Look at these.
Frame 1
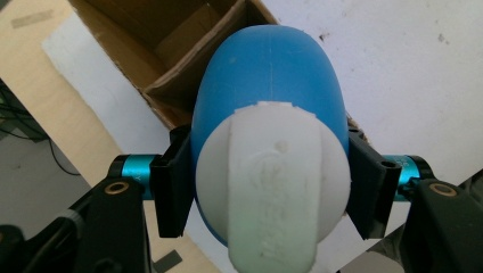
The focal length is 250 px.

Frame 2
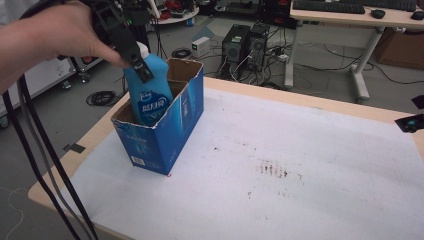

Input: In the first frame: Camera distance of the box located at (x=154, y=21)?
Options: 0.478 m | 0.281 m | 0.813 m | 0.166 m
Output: 0.281 m
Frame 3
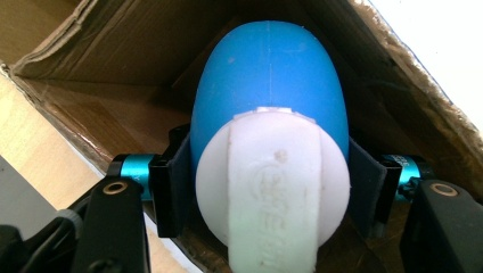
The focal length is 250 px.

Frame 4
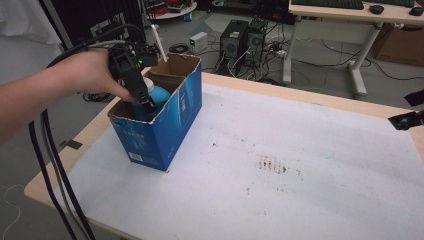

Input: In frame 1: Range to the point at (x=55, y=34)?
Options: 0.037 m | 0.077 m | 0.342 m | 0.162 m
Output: 0.342 m
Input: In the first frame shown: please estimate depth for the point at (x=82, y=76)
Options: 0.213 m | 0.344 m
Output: 0.344 m
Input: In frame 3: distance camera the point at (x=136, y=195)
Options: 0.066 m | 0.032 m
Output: 0.066 m
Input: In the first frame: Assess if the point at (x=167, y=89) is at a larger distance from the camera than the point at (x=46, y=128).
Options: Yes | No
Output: No
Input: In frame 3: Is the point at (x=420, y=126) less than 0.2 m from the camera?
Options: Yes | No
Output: Yes
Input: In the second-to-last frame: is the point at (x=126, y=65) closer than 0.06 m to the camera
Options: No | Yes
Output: No
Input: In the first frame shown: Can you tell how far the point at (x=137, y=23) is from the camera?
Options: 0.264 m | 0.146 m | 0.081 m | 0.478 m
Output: 0.264 m
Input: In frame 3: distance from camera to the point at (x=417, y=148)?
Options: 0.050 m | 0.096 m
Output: 0.096 m
